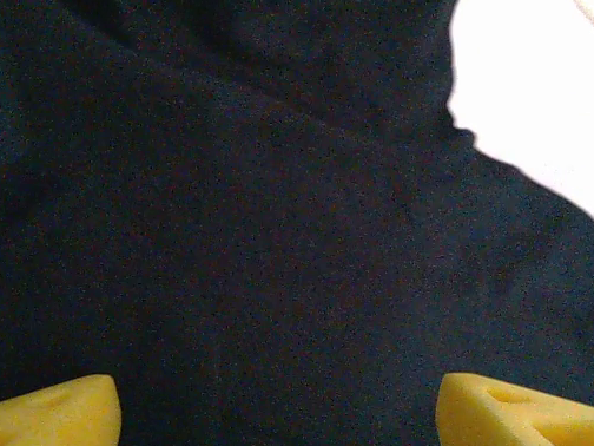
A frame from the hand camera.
measured depth of the point at (53, 6) - 10.6cm
closest to lens, the point at (543, 248) or the point at (237, 73) - The point at (237, 73)
the point at (39, 155) depth - 10.1cm
distance camera to the point at (347, 434) - 14.8cm
